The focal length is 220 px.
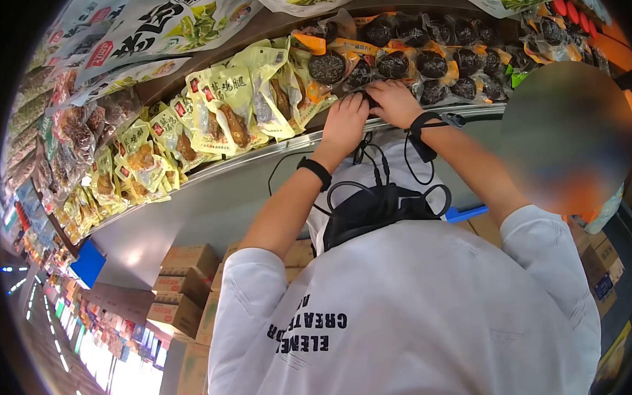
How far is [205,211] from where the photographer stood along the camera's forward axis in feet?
6.038

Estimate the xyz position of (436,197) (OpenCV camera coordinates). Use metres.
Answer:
(0.290, -0.001, 0.473)

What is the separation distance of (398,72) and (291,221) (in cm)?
41.4

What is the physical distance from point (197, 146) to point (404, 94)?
1.616ft

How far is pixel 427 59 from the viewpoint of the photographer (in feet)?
1.287

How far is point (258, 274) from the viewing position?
263 mm

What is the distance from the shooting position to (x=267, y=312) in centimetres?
22.4

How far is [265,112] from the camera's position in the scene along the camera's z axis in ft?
1.425

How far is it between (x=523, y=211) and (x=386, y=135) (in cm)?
56.3

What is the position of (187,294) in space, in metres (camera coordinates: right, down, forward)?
(-1.008, 0.730, 1.366)

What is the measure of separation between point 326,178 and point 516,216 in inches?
12.54

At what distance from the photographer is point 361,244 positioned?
0.873ft

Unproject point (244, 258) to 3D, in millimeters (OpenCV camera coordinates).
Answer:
(-98, 82, 279)

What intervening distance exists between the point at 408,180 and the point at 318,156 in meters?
0.227

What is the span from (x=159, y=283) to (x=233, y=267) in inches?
77.63

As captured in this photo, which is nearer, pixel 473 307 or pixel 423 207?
pixel 473 307

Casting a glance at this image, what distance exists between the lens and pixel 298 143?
1.768ft

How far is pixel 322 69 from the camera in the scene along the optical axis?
1.350 feet

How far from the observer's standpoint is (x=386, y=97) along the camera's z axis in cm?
39.9
